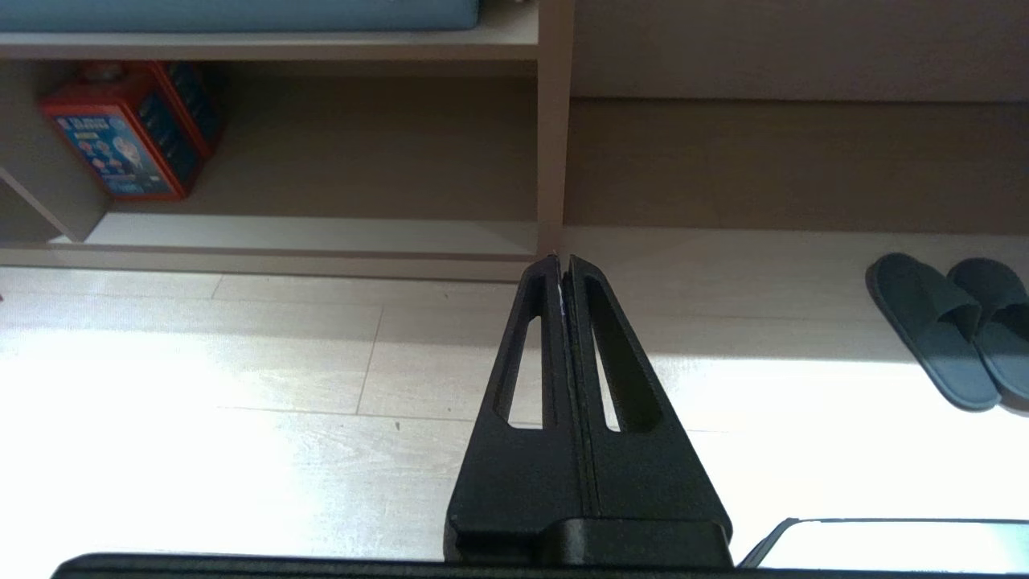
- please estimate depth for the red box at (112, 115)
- 80.3 cm.
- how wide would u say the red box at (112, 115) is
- 16.3 cm.
